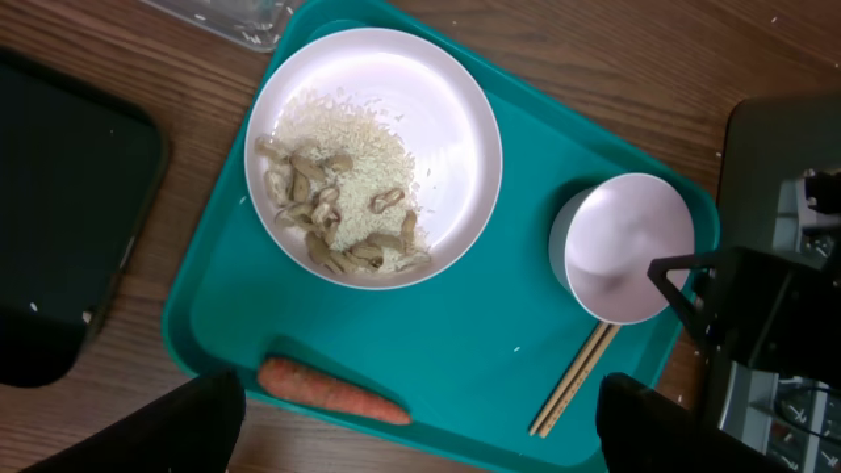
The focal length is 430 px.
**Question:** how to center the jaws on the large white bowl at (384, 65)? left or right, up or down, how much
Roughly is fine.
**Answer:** Just 27 millimetres left and 49 millimetres up.

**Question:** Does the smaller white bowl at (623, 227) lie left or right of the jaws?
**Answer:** Pretty sure it's right.

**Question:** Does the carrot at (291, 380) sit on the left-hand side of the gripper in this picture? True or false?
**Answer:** true

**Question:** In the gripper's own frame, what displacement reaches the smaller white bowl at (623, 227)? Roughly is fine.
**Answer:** Move the gripper 178 millimetres right, 85 millimetres down and 270 millimetres forward.

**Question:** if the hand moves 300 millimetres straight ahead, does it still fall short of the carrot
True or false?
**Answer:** false

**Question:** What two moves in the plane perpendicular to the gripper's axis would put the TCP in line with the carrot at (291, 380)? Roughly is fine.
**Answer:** Aligning the claw with the carrot at (291, 380) in the gripper's frame takes 93 millimetres left and 153 millimetres down.

